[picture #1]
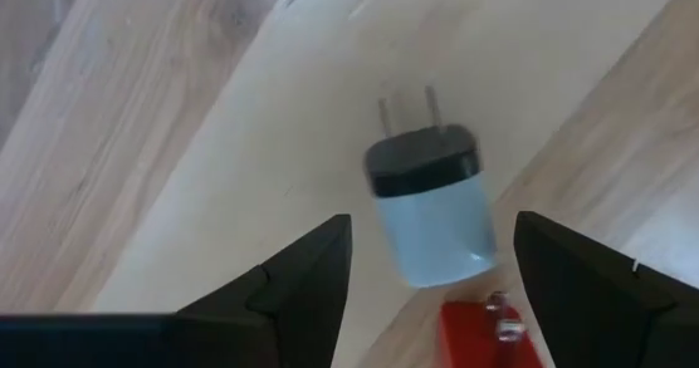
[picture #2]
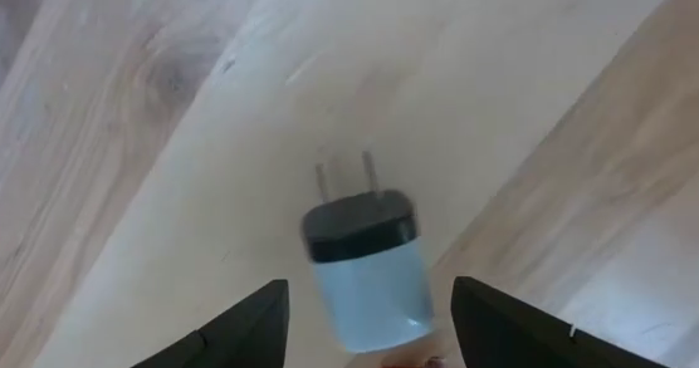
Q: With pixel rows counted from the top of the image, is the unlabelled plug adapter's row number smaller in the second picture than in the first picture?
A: No.
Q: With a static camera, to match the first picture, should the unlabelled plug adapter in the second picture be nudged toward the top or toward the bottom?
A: Toward the top.
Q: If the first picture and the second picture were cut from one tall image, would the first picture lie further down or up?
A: Down.
